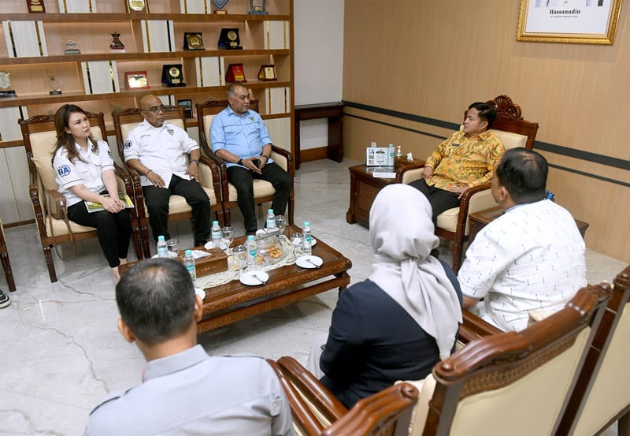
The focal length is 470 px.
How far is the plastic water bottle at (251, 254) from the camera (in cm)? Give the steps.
Edge pixels: (250, 235), (253, 270)
Real size ≈ 20.0 cm
Size in pixels = √((253 − 250)² + (270 − 235)²) = 35 px
Distance = focal length × real size / size in pixels = 470 × 20.0 / 35 = 268.6 cm
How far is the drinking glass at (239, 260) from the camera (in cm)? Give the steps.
Edge pixels: (238, 245), (242, 272)
Real size ≈ 15.4 cm
Size in pixels = √((242 − 238)² + (272 − 245)²) = 27 px
Distance = focal length × real size / size in pixels = 470 × 15.4 / 27 = 268.1 cm
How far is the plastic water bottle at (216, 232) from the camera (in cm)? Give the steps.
Edge pixels: (216, 220), (216, 247)
Real size ≈ 16.7 cm
Size in pixels = 247 − 220 = 27 px
Distance = focal length × real size / size in pixels = 470 × 16.7 / 27 = 290.7 cm
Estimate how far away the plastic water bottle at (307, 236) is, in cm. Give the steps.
Edge pixels: (306, 221), (306, 254)
Real size ≈ 19.9 cm
Size in pixels = 254 − 221 = 33 px
Distance = focal length × real size / size in pixels = 470 × 19.9 / 33 = 283.4 cm
